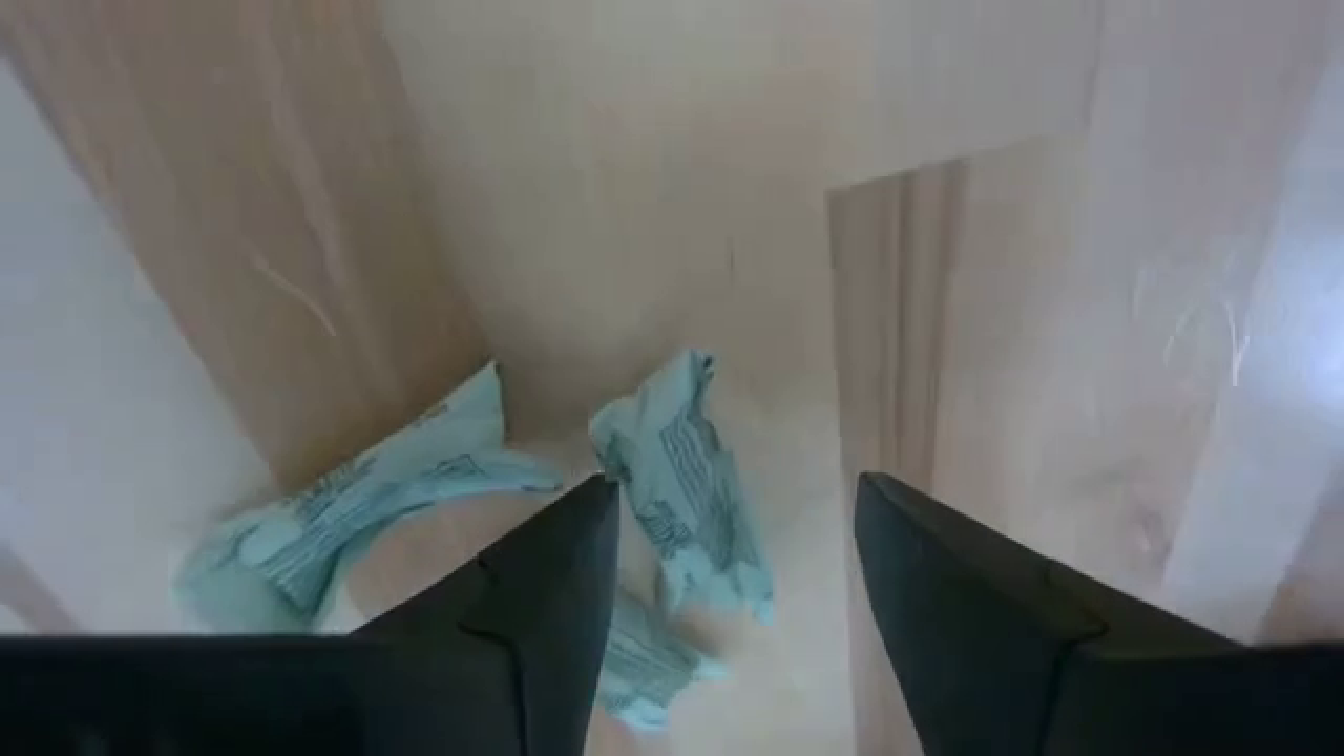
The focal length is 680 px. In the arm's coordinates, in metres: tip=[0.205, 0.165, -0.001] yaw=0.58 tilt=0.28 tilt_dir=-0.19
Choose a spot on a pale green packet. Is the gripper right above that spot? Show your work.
Pale green packet: pixel (263, 574)
Going straight down, the gripper lands at: (726, 468)
Offset right in the picture: about -0.069 m
Offset up in the picture: about 0.000 m
Picture right, in the arm's axes = (cos(yaw), sin(yaw)) = (cos(0.58), sin(0.58)) = (0.836, 0.548)
Picture up, in the arm's axes = (-sin(yaw), cos(yaw)) = (-0.548, 0.836)
Move = offset right * picture right + offset up * picture up = -0.069 * (0.836, 0.548) + 0.000 * (-0.548, 0.836) = (-0.058, -0.038) m
Target = tip + move = (0.205, 0.165) + (-0.058, -0.038) = (0.147, 0.127) m
Length of the move = sqrt((-0.058)^2 + (-0.038)^2) = 0.069 m
Lined up (within 0.02 m)? 0.069 >= 0.02, so no
